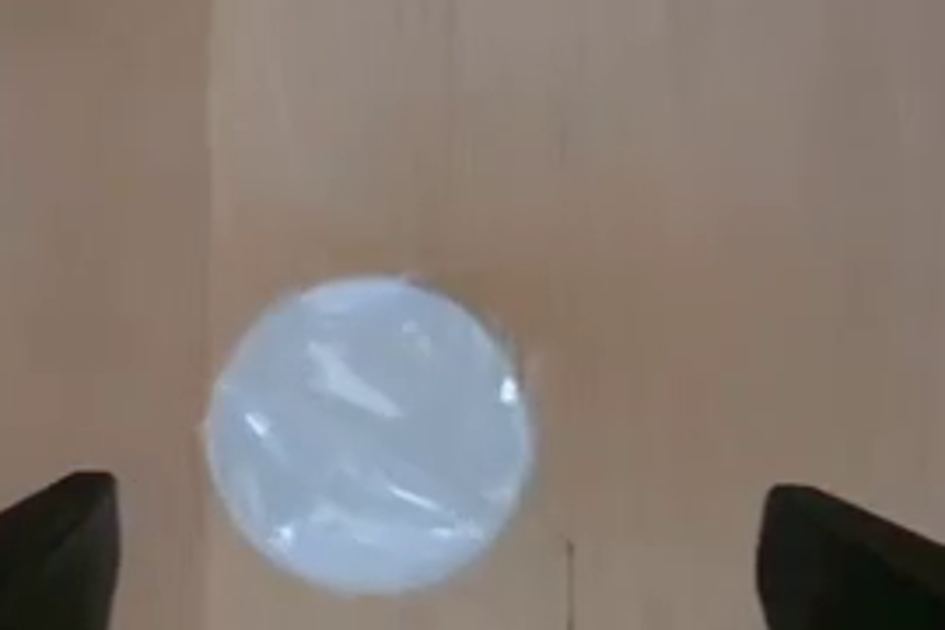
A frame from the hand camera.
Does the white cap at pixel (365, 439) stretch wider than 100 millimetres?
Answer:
no
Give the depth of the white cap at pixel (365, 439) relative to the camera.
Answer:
around 156 millimetres
